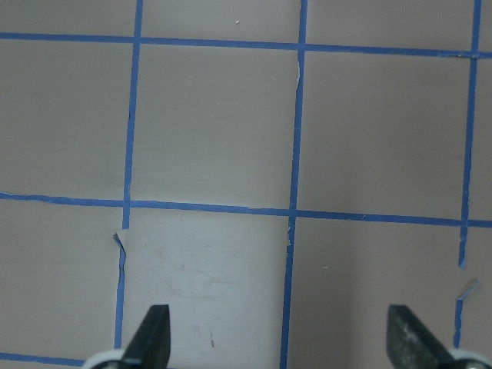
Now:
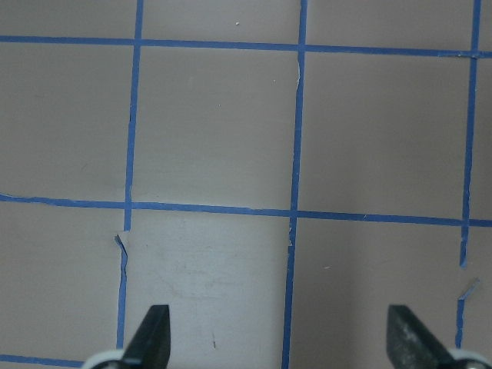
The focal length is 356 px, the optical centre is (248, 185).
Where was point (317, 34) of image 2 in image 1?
[317, 34]
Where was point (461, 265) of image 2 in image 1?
[460, 266]
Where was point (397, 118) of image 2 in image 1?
[397, 118]
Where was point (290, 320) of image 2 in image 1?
[289, 320]
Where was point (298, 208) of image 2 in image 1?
[297, 208]
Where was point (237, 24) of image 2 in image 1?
[237, 22]
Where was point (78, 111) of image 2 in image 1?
[76, 109]
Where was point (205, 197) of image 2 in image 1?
[204, 196]
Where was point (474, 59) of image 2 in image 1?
[474, 60]
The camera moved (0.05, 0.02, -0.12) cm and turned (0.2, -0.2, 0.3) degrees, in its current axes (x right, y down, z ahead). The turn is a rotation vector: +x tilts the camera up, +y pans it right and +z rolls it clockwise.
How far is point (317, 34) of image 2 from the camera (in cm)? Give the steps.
In image 1: (317, 34)
Lens distortion: small
Corrected for the turn = (317, 34) rotated by (-0.2, 0.2, -0.3) degrees = (317, 35)
Disparity in y = 35 - 34 = 1 px, too small to triangulate
Depth by eye ~ 51.4 cm
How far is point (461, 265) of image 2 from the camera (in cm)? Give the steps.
In image 1: (460, 266)
Lens distortion: small
Corrected for the turn = (460, 266) rotated by (-0.2, 0.2, -0.3) degrees = (462, 266)
Disparity in x = 462 - 461 = 1 px, too small to triangulate
Depth by eye ~ 50.1 cm
